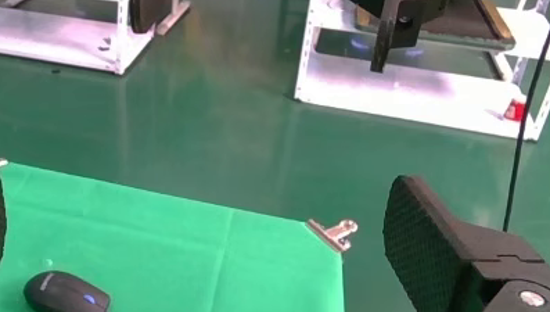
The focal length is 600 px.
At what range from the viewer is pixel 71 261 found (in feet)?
2.403

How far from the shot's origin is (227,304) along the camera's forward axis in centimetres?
72.4

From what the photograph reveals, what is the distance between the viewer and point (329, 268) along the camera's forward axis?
2.654ft

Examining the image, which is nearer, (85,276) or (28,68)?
(85,276)

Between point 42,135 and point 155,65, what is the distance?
791 mm

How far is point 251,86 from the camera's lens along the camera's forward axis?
2807 millimetres

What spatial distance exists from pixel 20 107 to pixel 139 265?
1886mm

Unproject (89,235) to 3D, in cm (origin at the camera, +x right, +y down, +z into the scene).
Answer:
(-24.8, 10.6, 77.7)

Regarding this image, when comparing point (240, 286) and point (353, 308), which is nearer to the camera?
point (240, 286)

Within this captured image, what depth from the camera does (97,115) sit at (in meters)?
2.411

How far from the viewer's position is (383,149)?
251.1cm

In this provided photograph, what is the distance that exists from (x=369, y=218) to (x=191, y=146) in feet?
2.329

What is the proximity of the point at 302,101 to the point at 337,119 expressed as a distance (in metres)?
0.191

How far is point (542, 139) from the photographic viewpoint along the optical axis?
8.661 feet

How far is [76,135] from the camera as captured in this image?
7.462 ft

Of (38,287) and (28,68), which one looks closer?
(38,287)

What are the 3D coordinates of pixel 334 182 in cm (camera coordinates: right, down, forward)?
(20.4, 9.5, 226.7)

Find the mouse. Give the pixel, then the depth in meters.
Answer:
[68,296], 0.644 meters
